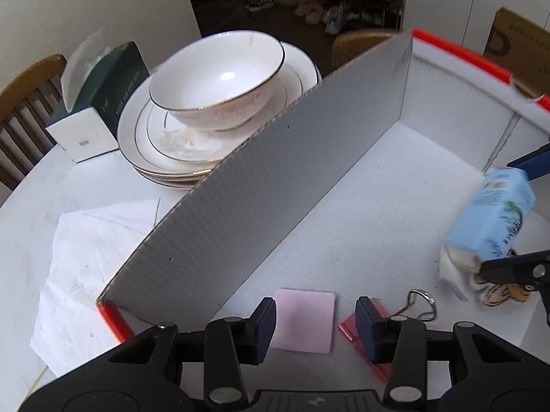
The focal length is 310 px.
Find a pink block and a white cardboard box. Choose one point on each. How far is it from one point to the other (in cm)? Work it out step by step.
Pink block: pixel (304, 314), depth ≈ 21.0 cm
White cardboard box: pixel (343, 198), depth ≈ 25.1 cm
Gap across the image ≈ 9.1 cm
Depth gap = 25.1 − 21.0 = 4.1 cm
Distance = √(gap across the image² + depth gap²) = √(9.1² + 4.1²) = 10.0 cm
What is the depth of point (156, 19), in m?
0.784
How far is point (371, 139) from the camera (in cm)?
26.4
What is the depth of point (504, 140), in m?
0.214
